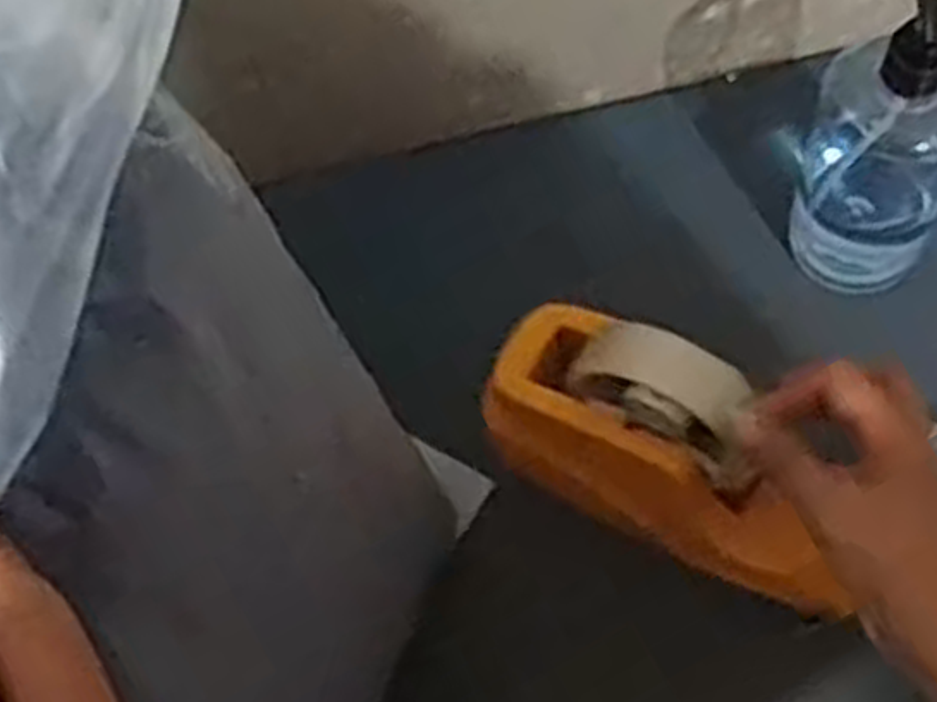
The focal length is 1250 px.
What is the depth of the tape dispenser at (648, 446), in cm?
55.6
